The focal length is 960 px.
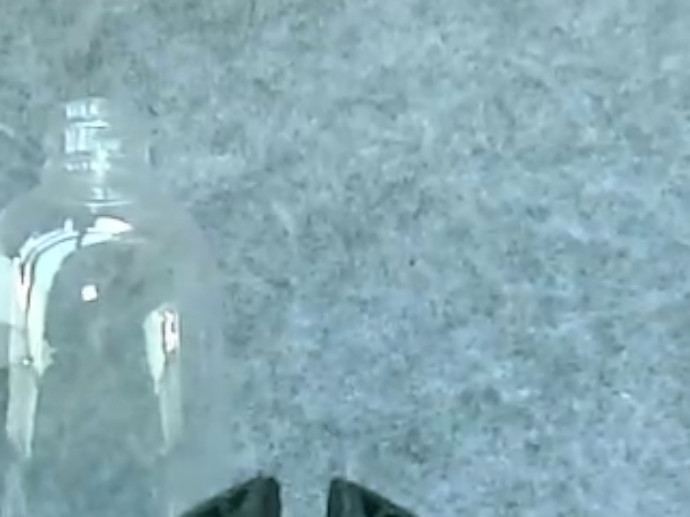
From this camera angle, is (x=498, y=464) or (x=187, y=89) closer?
(x=498, y=464)

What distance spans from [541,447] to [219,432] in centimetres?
5.9

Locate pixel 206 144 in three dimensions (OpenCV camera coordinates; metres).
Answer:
(-0.028, -0.023, 0.200)

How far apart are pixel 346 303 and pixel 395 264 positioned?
1.2 centimetres

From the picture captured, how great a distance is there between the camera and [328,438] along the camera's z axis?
0.578ft

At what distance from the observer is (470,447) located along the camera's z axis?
0.562 feet

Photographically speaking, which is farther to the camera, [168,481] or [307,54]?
[307,54]

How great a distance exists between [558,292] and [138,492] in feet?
0.283

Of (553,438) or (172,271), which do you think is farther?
(172,271)

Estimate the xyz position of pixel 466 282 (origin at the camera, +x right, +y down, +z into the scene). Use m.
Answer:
(0.023, 0.004, 0.182)

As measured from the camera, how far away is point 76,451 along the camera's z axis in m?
0.183

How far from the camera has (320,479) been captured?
174 millimetres

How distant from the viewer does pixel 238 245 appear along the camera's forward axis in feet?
0.629

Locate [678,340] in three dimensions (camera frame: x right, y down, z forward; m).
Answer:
(0.059, 0.015, 0.171)

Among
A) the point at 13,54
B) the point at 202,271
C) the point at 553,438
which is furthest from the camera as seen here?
the point at 13,54

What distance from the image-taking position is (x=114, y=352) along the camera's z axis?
0.188m

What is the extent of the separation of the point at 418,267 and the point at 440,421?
0.099 feet

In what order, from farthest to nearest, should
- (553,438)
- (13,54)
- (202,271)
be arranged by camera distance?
1. (13,54)
2. (202,271)
3. (553,438)

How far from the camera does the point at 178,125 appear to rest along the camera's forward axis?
0.203 m

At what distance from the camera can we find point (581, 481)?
0.166 metres

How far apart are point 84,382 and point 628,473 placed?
0.103 m

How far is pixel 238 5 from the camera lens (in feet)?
0.688

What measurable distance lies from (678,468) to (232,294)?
8.8cm
